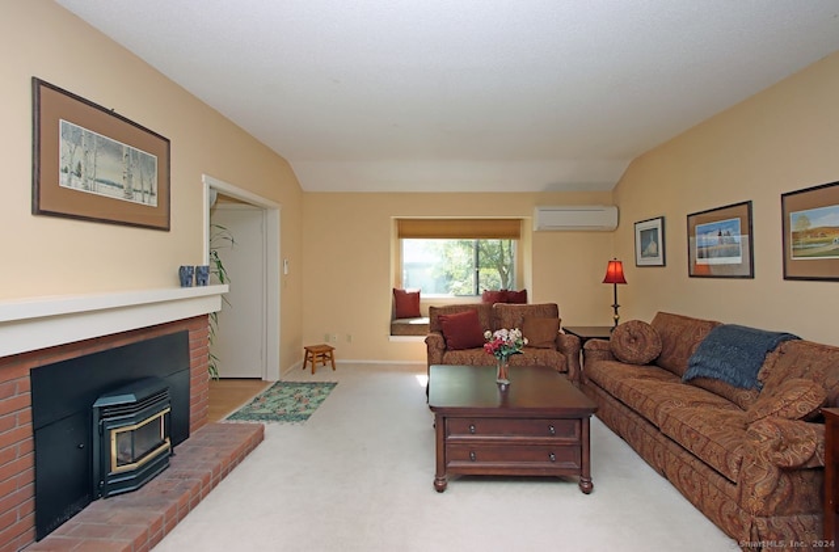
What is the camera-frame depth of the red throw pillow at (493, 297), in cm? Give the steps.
Edge pixels: (481, 297), (507, 296)
Actual size across the line of sight ≈ 37.2 cm
Apparent size = √((507 − 481)² + (297 − 296)²) = 26 px
Focal length ≈ 420 px
Depth = focal length × actual size / apparent size = 420 × 37.2 / 26 = 600.9 cm
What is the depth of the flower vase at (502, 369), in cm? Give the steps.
Edge pixels: (503, 357), (503, 385)
Actual size across the line of sight ≈ 20.0 cm
Apparent size = 385 − 357 = 28 px
Depth = focal length × actual size / apparent size = 420 × 20.0 / 28 = 300.0 cm
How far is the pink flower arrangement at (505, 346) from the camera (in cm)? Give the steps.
Edge pixels: (483, 343), (527, 343)
Actual size across the line of sight ≈ 30.9 cm
Apparent size = 527 − 483 = 44 px
Depth = focal length × actual size / apparent size = 420 × 30.9 / 44 = 295.0 cm
